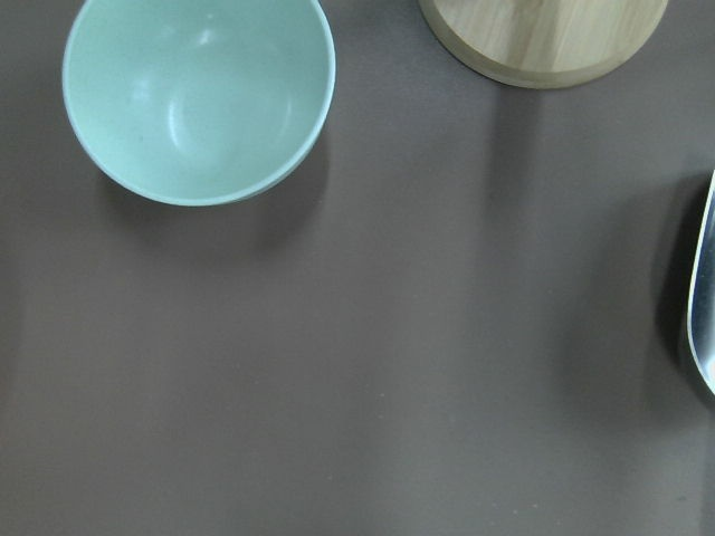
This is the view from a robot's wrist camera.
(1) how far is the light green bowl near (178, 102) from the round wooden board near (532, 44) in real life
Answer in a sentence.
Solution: The distance of the round wooden board near (532, 44) from the light green bowl near (178, 102) is about 20.7 cm.
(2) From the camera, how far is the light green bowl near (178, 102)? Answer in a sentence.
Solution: The camera is separated from the light green bowl near (178, 102) by 30.3 cm.
